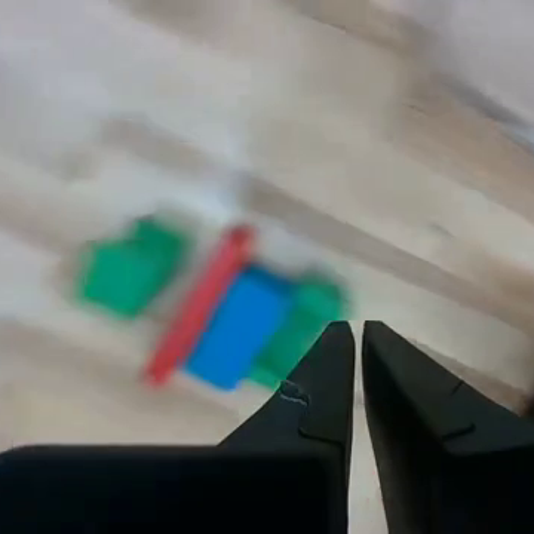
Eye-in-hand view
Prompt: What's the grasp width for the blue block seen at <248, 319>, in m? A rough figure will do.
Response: 0.03 m

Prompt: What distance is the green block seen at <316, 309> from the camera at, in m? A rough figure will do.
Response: 0.24 m

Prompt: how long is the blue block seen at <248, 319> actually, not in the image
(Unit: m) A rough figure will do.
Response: 0.06 m

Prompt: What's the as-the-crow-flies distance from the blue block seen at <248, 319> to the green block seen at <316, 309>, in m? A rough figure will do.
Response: 0.03 m

